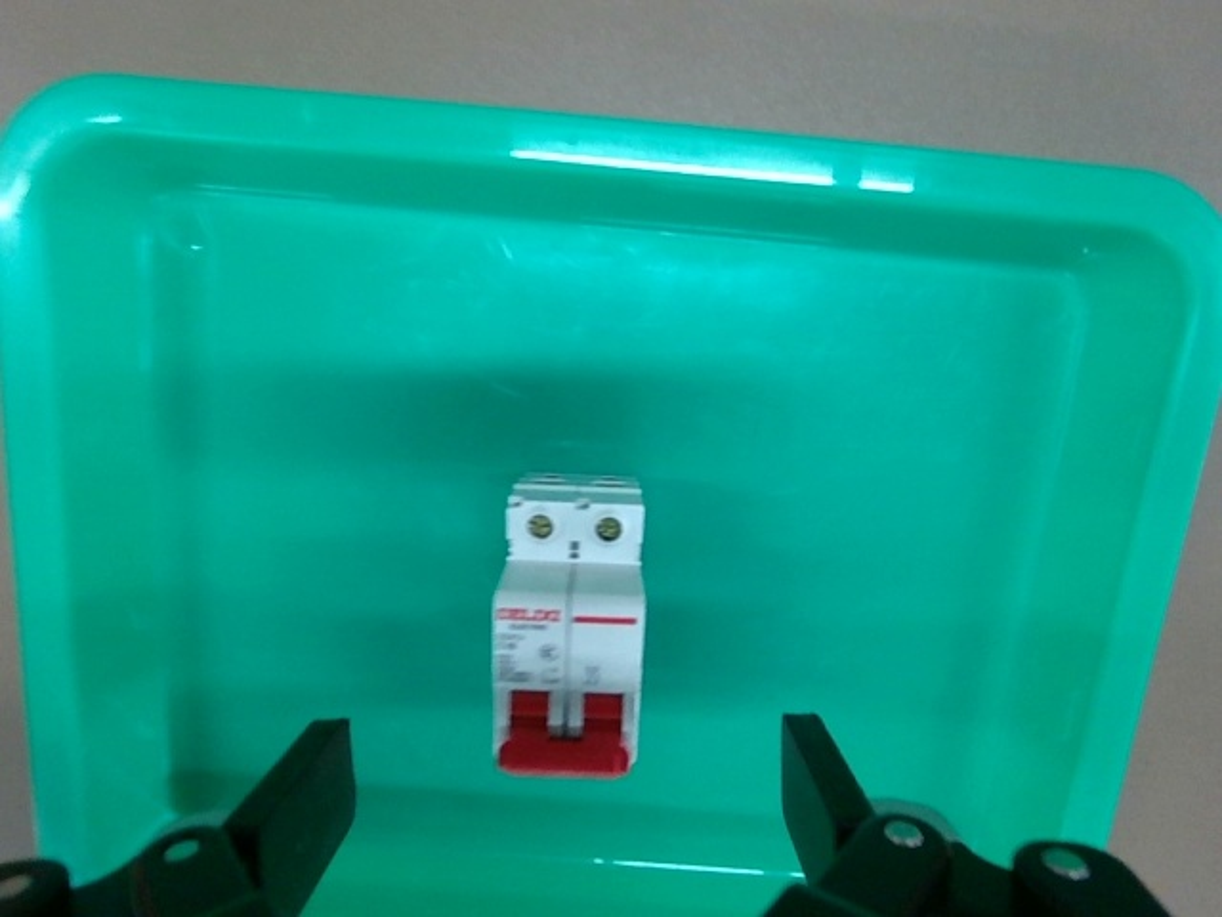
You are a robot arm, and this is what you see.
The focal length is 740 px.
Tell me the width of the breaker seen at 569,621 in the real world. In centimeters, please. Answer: Around 3.6 centimeters.
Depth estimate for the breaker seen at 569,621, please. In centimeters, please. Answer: Around 17.7 centimeters.
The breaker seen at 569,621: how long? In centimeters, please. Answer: Around 7.7 centimeters.
